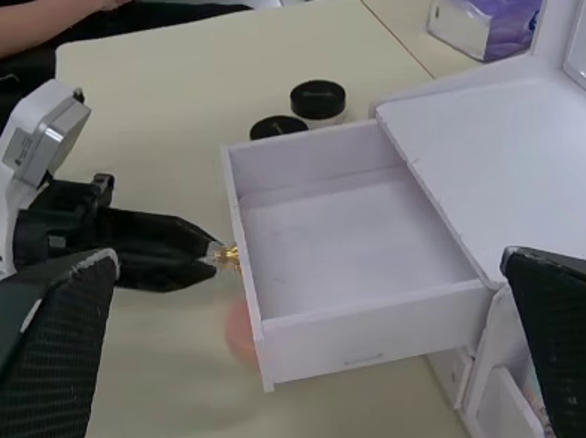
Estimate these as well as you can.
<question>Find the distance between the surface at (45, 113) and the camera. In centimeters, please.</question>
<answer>26.7 cm.</answer>
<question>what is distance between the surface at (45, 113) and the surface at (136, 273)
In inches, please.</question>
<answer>3.9 in.</answer>
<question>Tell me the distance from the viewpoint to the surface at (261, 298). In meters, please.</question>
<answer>0.320 m.</answer>
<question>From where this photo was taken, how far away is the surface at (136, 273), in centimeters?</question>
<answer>31.8 cm.</answer>
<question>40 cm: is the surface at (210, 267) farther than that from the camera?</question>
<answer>No.</answer>
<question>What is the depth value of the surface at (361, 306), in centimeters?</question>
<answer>26.6 cm.</answer>
